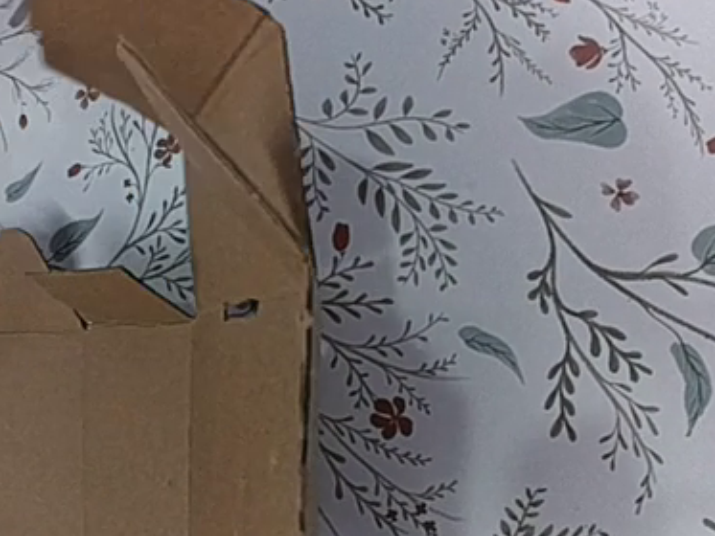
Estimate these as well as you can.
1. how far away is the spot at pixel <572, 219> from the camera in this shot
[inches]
7.8 inches
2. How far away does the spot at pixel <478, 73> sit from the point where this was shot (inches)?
8.4 inches
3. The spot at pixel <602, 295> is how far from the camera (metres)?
0.192 metres
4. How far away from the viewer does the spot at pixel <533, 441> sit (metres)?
0.192 metres
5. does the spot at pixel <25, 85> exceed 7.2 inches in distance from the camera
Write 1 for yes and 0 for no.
1
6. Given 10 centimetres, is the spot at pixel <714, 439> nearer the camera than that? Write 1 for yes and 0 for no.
0
